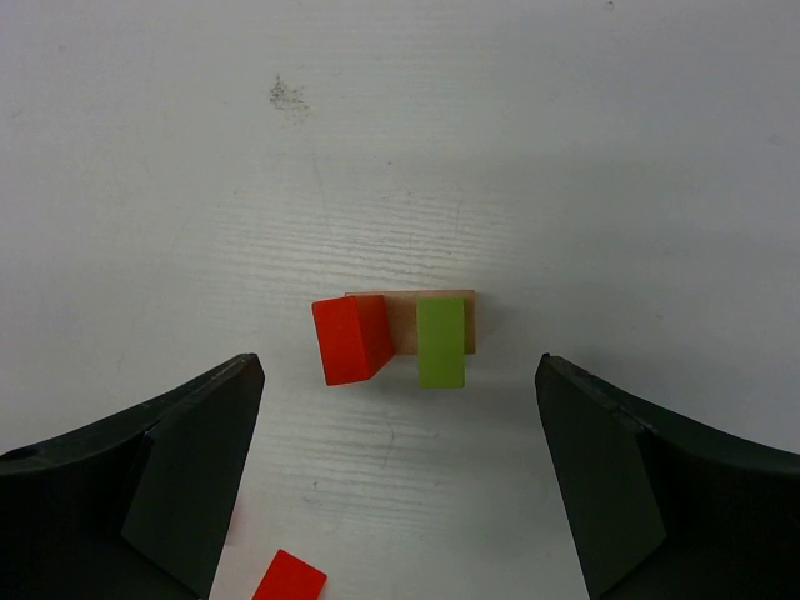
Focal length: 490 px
Would pushing the small lime-green wooden block at [440, 315] to the right, as seen from the camera, move it toward the small red wooden block at [290, 580]? Answer in JSON. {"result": "no"}
Using a depth slice that isolates whichever of the small lime-green wooden block at [440, 315] and the small red wooden block at [290, 580] is nearer, would the slice contain the small red wooden block at [290, 580]? Answer in JSON. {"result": "no"}
Would sliding the small lime-green wooden block at [440, 315] a little leftward in the image bring it nearer to the small red wooden block at [290, 580]? Answer in JSON. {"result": "yes"}
